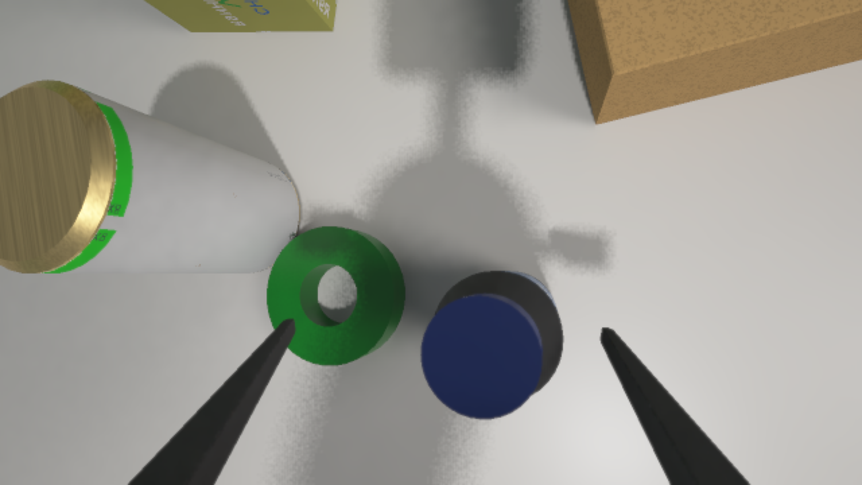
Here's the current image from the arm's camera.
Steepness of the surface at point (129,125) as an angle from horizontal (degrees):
89
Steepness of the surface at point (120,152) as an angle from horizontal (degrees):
89
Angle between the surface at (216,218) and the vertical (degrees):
0
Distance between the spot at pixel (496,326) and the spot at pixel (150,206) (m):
0.13
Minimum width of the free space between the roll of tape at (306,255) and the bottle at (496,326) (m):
0.04
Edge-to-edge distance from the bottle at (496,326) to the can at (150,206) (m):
0.11
